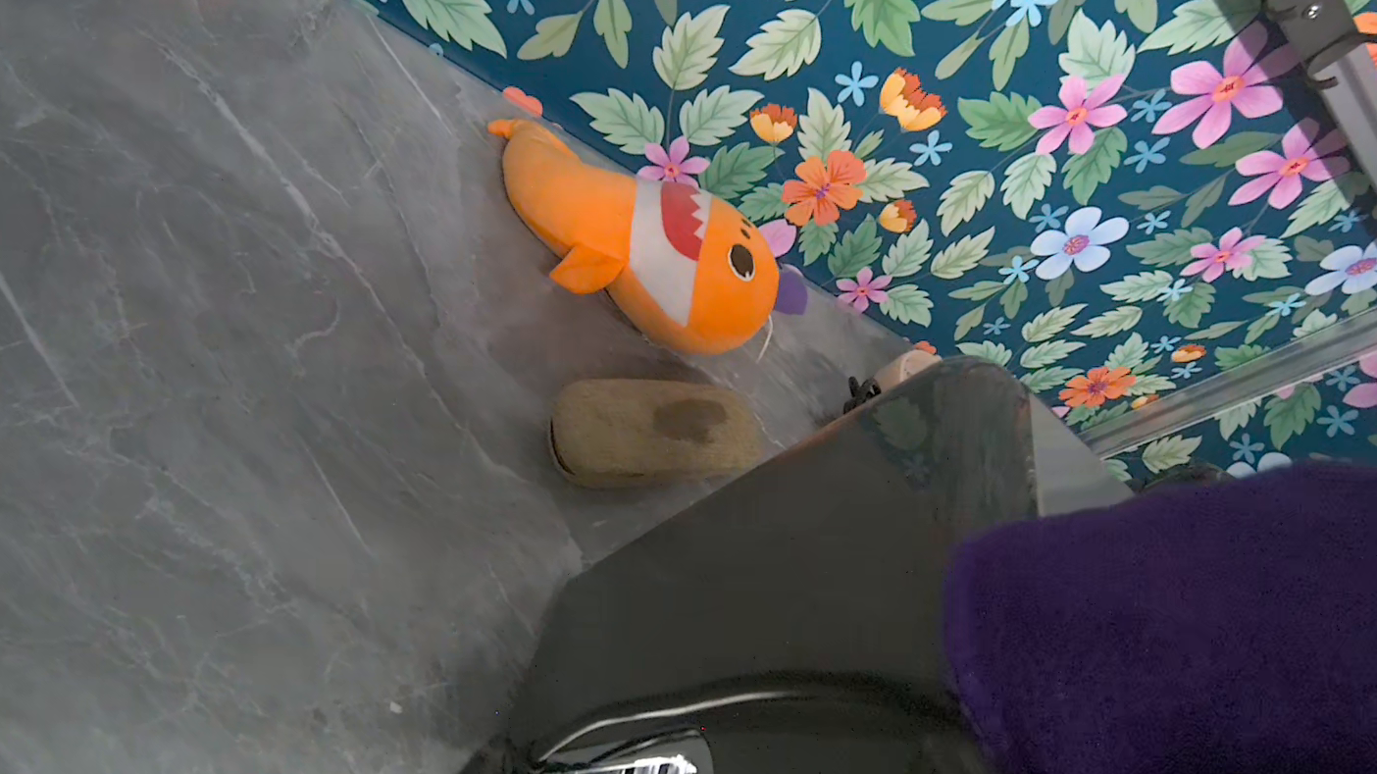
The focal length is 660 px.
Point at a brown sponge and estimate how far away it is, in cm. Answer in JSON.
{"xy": [634, 429], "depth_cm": 40.1}
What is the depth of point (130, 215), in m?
0.314
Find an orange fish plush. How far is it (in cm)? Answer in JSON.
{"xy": [647, 240], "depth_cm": 41.8}
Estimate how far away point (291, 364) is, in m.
0.331
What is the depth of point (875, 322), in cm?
73.5
